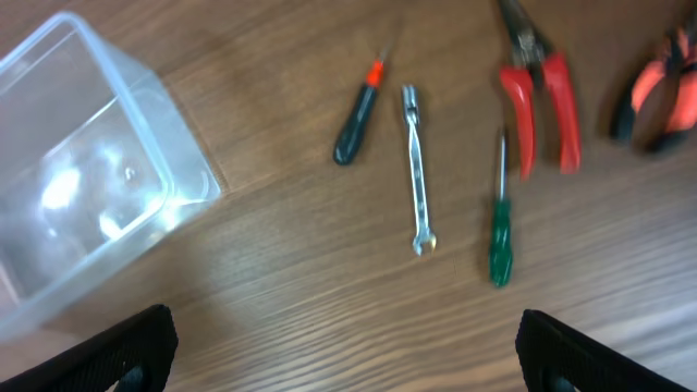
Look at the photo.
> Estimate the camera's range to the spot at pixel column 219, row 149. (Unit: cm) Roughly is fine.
Somewhere near 36 cm.
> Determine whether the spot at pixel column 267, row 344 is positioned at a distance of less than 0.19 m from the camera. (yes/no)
No
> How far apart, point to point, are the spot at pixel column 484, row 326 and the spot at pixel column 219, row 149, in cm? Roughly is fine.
~30 cm
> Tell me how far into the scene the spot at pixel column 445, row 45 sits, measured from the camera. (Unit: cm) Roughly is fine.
It's about 32 cm away.
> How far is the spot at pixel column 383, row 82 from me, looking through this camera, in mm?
About 331 mm from the camera.
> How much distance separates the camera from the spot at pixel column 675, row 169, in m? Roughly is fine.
Its depth is about 0.29 m.
